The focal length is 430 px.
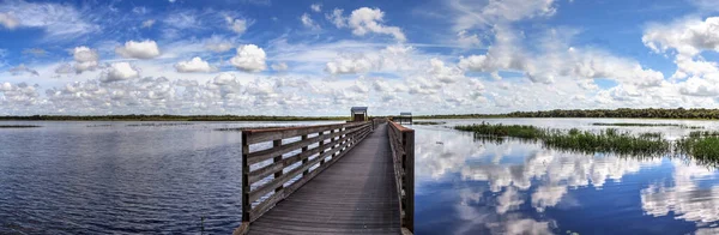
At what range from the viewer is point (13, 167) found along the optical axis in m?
18.8

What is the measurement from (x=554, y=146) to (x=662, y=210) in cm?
1693

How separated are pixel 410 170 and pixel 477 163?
13.6m

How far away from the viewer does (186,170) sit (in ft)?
54.9

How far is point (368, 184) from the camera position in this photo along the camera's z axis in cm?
957

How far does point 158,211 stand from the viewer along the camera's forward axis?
987 cm

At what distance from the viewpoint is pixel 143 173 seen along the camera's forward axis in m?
16.3

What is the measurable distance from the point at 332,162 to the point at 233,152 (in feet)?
41.8

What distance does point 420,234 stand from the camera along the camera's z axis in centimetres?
838

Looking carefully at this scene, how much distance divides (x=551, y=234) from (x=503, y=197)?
330 cm

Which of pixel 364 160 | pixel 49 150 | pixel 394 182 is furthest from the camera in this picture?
pixel 49 150

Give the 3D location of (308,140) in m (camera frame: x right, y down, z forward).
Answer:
(-1.21, 0.55, 10.21)

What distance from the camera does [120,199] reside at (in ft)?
37.4

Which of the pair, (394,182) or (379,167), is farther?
(379,167)

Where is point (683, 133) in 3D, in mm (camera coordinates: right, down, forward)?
(29289, 1462, 38969)

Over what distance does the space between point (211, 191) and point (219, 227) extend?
4022mm

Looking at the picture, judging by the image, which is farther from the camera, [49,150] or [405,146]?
[49,150]

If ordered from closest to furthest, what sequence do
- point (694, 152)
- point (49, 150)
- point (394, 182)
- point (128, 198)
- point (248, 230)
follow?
point (248, 230)
point (394, 182)
point (128, 198)
point (694, 152)
point (49, 150)

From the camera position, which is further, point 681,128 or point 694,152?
point 681,128

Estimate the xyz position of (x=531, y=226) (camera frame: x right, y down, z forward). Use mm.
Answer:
(3483, 2196, 8734)

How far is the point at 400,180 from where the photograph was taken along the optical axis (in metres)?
7.13

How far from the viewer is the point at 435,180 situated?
14.4 metres

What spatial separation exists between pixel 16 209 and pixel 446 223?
10.3m
